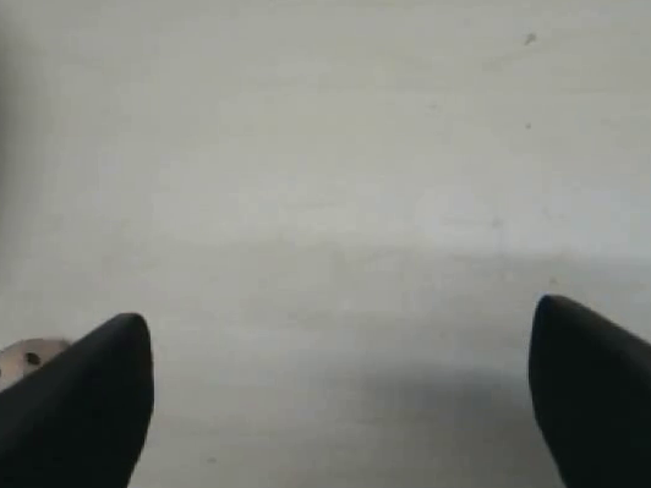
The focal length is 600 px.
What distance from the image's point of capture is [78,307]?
242 millimetres

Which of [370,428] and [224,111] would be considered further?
[224,111]

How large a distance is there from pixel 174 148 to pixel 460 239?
115 millimetres

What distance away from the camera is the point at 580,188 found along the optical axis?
18.5cm

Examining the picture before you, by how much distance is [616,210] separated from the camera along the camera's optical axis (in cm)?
18.1

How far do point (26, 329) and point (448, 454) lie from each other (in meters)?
0.173

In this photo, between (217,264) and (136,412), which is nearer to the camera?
(136,412)

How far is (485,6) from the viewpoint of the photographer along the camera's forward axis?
199 mm

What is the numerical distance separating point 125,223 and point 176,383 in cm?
6.6

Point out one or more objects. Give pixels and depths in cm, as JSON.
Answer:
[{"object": "die", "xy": [17, 367], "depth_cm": 22.8}]

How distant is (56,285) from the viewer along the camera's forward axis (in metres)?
0.247

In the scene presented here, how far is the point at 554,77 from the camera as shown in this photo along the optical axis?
0.623 ft

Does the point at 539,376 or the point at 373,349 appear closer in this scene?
the point at 539,376

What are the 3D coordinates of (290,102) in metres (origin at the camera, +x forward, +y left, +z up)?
(0.219, 0.013, 0.052)

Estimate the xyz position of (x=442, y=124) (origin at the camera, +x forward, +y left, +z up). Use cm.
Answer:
(20.0, -3.9, 4.0)

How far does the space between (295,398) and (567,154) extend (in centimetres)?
11.9

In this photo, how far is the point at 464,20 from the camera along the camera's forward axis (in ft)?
0.658

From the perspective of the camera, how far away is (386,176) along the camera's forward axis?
0.672ft
